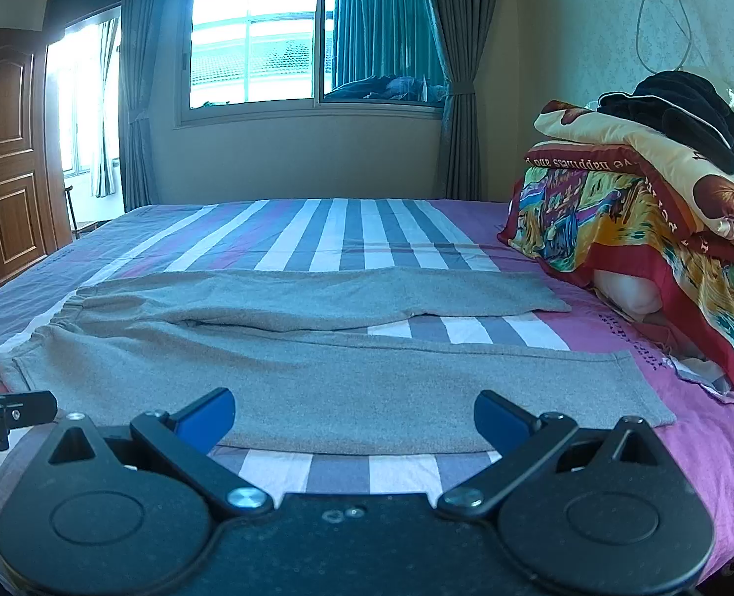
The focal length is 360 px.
1. distance camera the spot at pixel (345, 108)
Use metres. No need to be exact. Just the number.
2.0
2. distance camera the pillow located at (623, 292)
Use metres. No need to be exact. Just the number.
0.5
3. distance camera the spot at pixel (295, 34)
Use metres. No need to be exact. Just the number.
1.9
4. distance camera the spot at pixel (338, 176)
Use metres. No need to be exact. Just the number.
2.1
5. distance camera the spot at pixel (407, 268)
Use metres. No need to be exact. Just the number.
0.7
6. distance camera the spot at pixel (583, 59)
Use metres. No need to be exact. Just the number.
1.3
7. what depth is the spot at pixel (260, 149) at
Use metres. No need to be exact. Just the number.
2.0
